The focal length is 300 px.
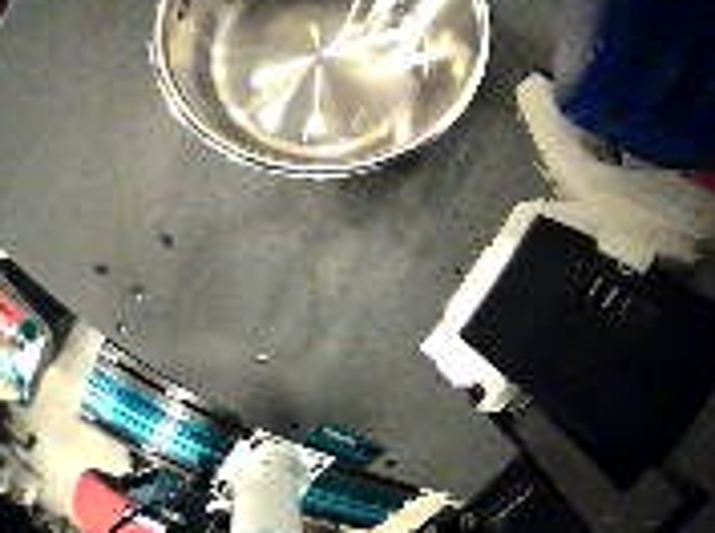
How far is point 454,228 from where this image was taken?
10.18 inches

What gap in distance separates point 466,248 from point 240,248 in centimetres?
19.0

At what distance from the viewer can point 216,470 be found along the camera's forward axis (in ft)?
1.412

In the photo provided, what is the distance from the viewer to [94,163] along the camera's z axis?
0.208m

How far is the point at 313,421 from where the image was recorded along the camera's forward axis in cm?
29.3

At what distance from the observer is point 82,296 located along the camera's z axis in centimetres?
23.2

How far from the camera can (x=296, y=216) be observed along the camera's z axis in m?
0.242

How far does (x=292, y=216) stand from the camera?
24.2 cm

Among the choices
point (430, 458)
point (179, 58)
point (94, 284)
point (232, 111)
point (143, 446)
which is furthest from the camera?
point (143, 446)

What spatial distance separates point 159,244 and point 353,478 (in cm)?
46.6

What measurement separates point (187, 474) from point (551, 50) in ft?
2.526

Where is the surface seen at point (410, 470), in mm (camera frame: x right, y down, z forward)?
(62, 244, 326)

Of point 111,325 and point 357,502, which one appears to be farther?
point 357,502

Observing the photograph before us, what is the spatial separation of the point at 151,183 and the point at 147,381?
0.949ft

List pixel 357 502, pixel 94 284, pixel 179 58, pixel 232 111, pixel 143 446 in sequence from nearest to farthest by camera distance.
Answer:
pixel 179 58, pixel 232 111, pixel 94 284, pixel 143 446, pixel 357 502

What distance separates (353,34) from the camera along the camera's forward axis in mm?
205

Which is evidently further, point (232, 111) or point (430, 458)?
point (430, 458)

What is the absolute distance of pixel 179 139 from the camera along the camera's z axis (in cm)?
21.5

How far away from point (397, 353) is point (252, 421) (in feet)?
0.534

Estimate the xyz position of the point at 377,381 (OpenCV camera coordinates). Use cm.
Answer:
(1.9, 11.0, 28.7)

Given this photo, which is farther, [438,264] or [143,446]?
[143,446]

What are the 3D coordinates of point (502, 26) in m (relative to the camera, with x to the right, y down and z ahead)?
(0.125, -0.215, 0.218)

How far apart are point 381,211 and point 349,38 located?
0.138 m
